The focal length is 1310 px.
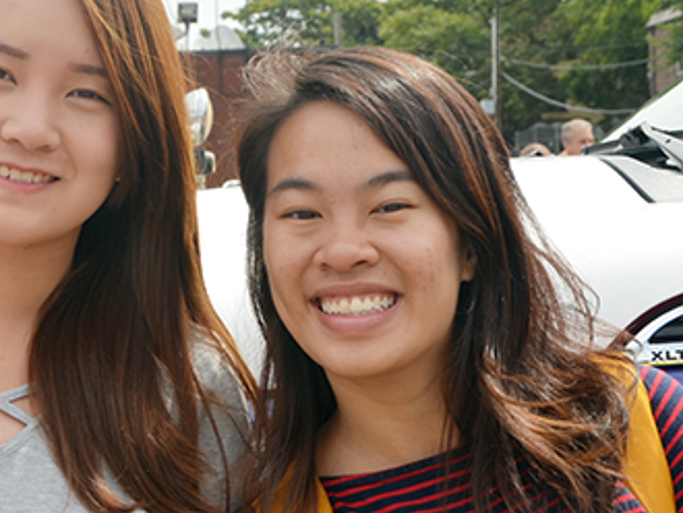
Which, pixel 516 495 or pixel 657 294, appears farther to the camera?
pixel 657 294

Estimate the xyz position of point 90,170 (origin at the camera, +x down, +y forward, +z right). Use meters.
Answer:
(-0.11, 1.68, -0.33)

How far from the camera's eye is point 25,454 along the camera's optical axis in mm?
1566

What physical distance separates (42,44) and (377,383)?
626 millimetres

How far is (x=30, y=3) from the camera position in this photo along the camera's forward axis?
5.42 ft

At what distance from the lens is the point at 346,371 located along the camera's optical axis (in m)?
1.69

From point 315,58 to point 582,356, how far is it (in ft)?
1.79

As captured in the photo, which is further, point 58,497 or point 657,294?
point 657,294

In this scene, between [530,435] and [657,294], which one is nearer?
[530,435]

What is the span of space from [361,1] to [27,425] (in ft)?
259

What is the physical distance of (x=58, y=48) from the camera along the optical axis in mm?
1659

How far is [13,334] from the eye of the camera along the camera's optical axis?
1.70 metres

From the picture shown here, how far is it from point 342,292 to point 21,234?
1.38 ft

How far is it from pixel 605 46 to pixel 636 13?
503cm

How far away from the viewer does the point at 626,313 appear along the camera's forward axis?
2.08 m

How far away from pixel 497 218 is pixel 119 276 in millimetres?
524

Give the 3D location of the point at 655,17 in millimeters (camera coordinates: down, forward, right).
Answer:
(-6120, 34598, 7924)

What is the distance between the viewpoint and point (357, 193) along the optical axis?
5.66ft

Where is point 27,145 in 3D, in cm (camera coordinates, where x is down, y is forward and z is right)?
(-14, 162, -40)

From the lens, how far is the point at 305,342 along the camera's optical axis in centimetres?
172

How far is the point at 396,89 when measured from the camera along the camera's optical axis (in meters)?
1.76
